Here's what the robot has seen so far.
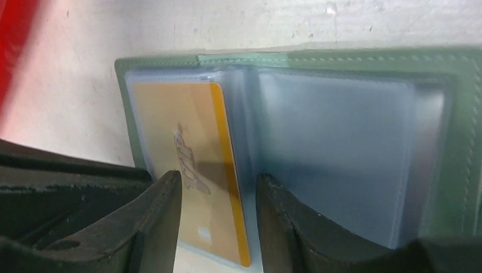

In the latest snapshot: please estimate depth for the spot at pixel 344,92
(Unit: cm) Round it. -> 12 cm, roughly.
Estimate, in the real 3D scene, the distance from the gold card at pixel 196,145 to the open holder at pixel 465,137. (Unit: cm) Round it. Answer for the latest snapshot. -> About 10 cm, straight-line.
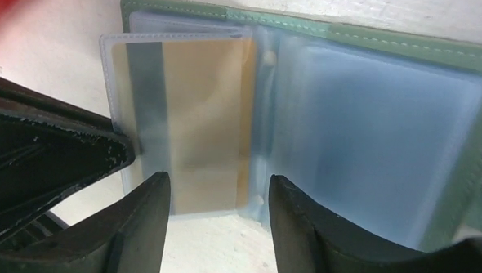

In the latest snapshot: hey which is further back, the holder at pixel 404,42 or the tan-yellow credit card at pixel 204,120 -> The farther one is the tan-yellow credit card.
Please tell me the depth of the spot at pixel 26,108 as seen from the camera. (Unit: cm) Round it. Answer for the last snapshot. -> Its depth is about 12 cm.
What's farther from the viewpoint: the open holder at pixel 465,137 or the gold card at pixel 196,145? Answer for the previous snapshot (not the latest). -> The gold card, it's more distant.
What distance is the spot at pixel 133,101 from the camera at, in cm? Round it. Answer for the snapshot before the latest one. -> The camera is 17 cm from the spot at pixel 133,101.
